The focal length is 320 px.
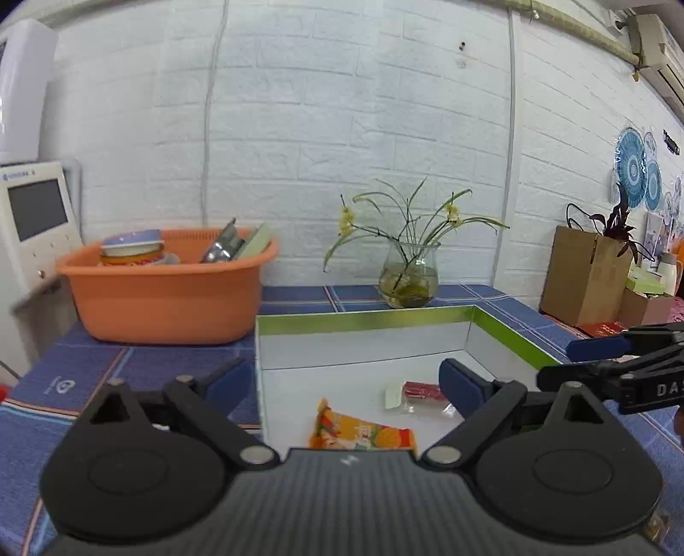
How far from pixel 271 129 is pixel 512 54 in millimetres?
623

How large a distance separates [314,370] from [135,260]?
298mm

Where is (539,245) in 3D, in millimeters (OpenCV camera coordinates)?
(510, -107, 762)

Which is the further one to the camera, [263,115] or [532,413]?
[263,115]

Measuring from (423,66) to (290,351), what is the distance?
24.11 inches

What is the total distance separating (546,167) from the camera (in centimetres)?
69.0

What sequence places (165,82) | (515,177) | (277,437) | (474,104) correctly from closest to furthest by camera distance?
(277,437), (165,82), (474,104), (515,177)

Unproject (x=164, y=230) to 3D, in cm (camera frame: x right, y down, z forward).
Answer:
(-35.8, -10.4, 52.3)

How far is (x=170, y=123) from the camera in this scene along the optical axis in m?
0.475

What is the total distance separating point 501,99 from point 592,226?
51.3 cm

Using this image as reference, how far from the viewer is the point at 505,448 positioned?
5.7 cm

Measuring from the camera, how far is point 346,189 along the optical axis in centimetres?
60.3

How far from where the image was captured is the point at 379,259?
668 mm

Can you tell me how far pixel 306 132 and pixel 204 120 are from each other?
0.199m

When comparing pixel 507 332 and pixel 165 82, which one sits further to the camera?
pixel 165 82

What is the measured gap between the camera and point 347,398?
0.315 metres

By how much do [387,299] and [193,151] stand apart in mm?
458

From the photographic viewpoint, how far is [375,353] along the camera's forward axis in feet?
1.247

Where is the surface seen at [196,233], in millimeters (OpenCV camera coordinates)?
(-292, -96, 542)

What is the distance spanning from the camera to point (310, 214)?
0.604 metres

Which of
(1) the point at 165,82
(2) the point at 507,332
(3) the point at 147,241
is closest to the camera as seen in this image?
(2) the point at 507,332

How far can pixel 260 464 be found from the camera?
5.6cm
